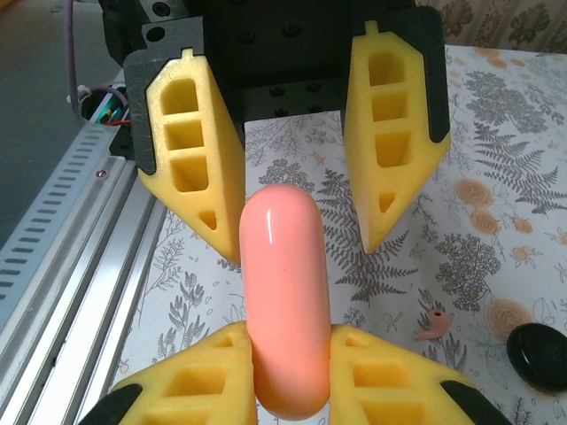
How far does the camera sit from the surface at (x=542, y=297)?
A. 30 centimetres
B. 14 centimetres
A
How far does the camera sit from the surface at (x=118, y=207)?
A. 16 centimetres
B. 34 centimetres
B
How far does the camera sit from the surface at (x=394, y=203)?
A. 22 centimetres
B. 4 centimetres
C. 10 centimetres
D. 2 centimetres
C
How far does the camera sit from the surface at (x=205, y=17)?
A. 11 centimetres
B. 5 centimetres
A
